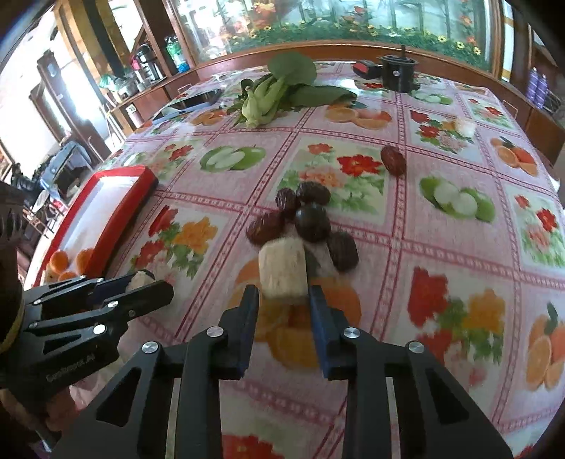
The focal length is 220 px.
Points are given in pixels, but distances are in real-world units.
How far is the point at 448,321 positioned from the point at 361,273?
7.1 centimetres

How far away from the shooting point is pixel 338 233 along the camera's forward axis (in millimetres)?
139

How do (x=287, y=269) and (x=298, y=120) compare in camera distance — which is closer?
(x=287, y=269)

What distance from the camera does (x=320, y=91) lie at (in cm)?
26.3

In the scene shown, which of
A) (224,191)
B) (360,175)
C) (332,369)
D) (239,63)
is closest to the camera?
(332,369)

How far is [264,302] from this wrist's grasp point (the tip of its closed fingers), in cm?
1.6

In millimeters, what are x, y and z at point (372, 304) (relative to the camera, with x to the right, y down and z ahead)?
(57, 43, 121)

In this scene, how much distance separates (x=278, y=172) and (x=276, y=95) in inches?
5.30

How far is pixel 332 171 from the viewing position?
0.611ft

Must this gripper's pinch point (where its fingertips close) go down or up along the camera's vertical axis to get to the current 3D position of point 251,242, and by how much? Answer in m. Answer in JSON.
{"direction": "up", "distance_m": 0.031}

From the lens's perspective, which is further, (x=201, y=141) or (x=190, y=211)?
(x=201, y=141)

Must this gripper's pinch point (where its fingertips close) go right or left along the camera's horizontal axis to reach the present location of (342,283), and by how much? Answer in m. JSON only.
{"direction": "right", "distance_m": 0.038}

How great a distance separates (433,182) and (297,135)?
0.153 meters

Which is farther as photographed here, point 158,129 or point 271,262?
point 158,129

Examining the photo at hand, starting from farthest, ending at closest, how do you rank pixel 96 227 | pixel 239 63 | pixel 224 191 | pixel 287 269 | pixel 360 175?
pixel 239 63 > pixel 96 227 > pixel 224 191 > pixel 360 175 > pixel 287 269

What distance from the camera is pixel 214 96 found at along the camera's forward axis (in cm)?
36.7

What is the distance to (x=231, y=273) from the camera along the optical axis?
154 mm

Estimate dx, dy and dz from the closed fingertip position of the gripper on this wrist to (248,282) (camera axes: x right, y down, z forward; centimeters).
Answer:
(-2.4, -0.4, 1.8)

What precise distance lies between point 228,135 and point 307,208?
189 millimetres

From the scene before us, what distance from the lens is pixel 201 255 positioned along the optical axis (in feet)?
0.548

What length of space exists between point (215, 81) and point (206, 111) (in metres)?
0.213

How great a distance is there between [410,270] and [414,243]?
0.86 inches

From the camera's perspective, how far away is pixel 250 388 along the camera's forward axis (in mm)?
107

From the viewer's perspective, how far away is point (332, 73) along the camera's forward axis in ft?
1.117

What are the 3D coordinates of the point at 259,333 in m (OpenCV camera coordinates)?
(-0.014, 0.062, 0.127)

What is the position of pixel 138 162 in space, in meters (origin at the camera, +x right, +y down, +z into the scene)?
(-0.248, -0.127, 0.303)

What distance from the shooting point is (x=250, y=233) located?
0.505 feet
